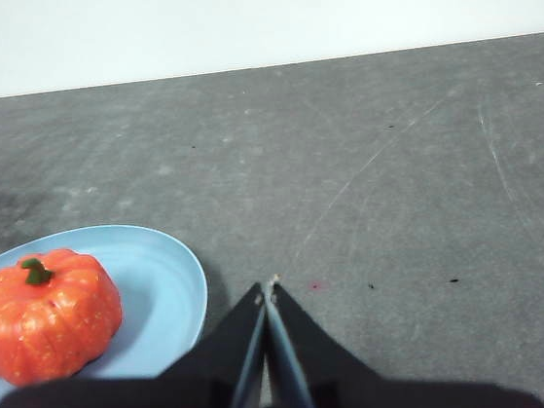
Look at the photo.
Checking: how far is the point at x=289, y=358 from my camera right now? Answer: Estimated at 0.087 m.
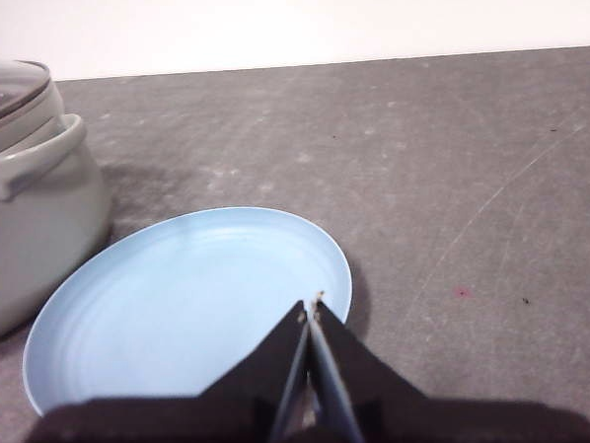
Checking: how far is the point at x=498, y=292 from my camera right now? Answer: Estimated at 0.279 m.
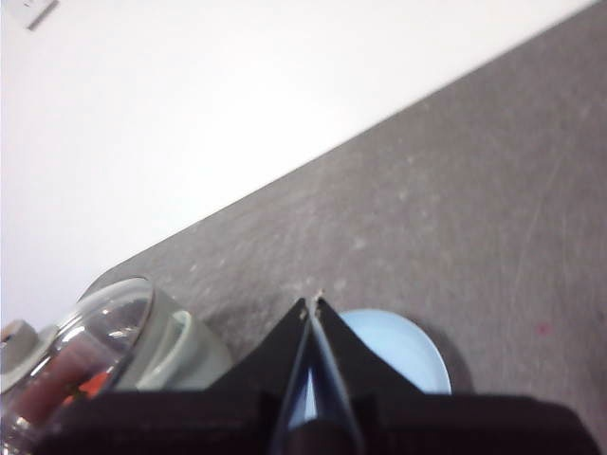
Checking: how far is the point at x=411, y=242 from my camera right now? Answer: Estimated at 0.461 m.
